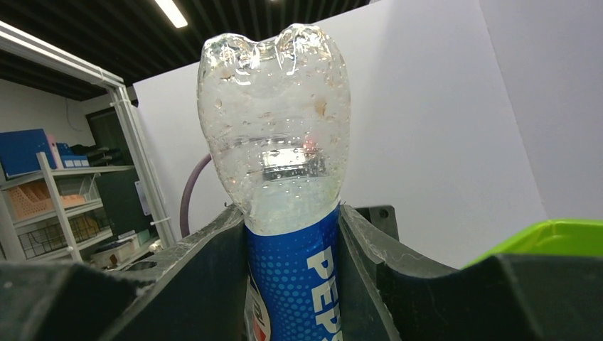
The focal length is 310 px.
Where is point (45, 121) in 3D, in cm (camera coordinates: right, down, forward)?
(-288.4, -55.6, 345.9)

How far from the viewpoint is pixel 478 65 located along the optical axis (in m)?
0.858

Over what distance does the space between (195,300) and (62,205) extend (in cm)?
308.6

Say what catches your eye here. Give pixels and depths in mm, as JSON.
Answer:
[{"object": "bottle", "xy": [277, 143], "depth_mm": 95}]

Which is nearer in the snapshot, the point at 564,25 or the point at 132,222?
the point at 564,25

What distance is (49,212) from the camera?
2.523 metres

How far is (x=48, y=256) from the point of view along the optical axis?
99.51 inches

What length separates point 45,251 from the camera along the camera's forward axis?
2555mm

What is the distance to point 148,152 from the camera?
33.27 inches

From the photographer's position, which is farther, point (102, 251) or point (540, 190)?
point (102, 251)

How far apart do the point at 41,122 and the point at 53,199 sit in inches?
61.10

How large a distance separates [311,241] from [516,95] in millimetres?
988

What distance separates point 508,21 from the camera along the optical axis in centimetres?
79.1

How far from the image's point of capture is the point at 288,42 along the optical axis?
0.303 ft

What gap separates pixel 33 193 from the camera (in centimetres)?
253.8

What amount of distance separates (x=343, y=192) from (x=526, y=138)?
0.544m

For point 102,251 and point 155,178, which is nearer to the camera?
point 155,178

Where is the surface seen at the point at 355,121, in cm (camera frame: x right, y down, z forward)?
(15.7, -13.6, 85.7)
